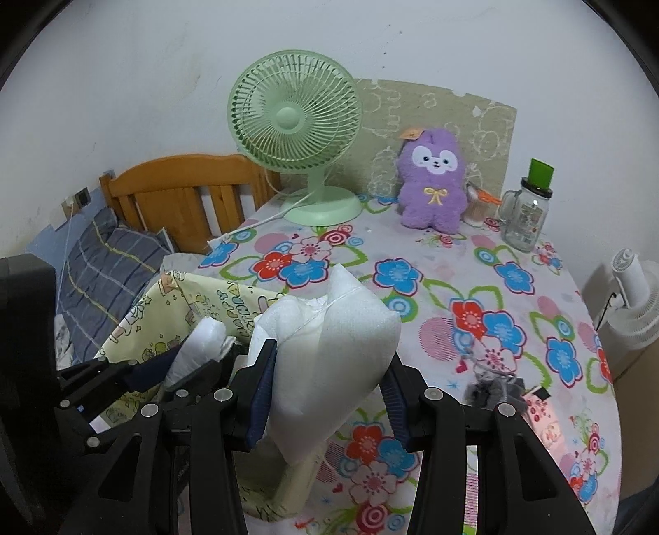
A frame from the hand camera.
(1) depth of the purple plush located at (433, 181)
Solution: 41.1 centimeters
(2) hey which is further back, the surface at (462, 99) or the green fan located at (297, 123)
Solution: The surface at (462, 99)
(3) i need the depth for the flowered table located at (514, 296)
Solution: 31.3 centimeters
